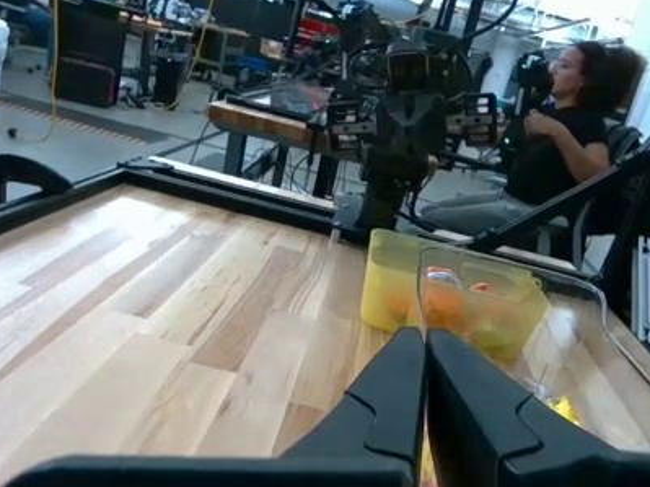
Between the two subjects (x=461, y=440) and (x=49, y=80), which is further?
(x=49, y=80)

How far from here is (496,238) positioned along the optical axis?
2.438ft

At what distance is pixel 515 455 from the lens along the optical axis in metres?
0.057

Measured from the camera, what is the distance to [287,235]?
73.3 centimetres

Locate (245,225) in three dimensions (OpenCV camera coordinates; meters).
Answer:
(-0.107, -0.024, 0.739)

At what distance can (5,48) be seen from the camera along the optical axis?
4.804 metres

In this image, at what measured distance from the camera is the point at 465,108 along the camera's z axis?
22.45 inches

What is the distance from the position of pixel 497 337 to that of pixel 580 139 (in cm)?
185.8

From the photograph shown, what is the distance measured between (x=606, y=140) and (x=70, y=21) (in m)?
4.728

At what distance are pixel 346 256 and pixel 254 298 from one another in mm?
197

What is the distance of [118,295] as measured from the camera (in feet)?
1.601

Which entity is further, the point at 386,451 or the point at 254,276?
the point at 254,276

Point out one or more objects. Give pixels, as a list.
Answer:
- person (554, 113)

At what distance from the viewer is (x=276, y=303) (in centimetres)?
53.6

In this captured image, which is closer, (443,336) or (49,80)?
(443,336)

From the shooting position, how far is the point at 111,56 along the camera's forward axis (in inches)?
200.00

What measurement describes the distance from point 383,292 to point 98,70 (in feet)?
17.445

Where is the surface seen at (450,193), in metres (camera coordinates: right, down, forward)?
(0.578, -0.230, 2.386)
